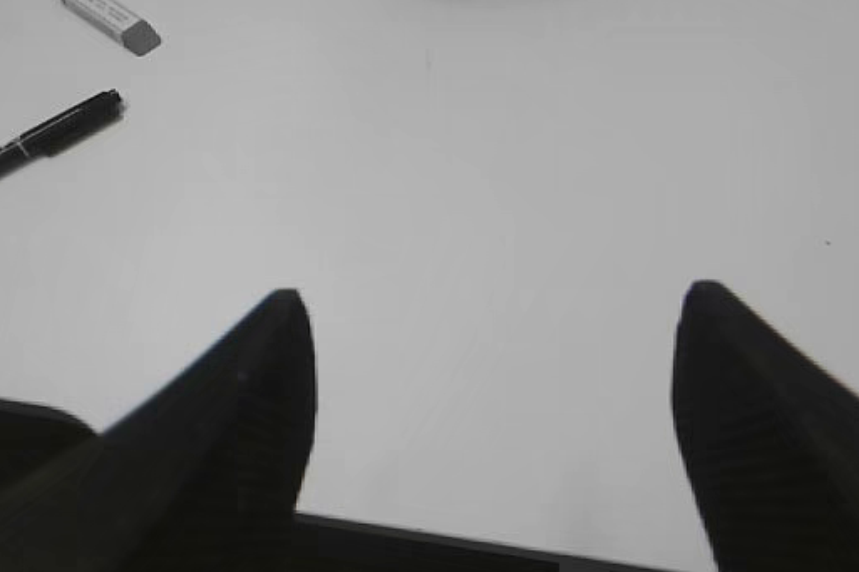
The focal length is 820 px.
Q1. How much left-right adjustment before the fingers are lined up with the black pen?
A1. left 191 millimetres

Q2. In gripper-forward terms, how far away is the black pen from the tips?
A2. 278 millimetres

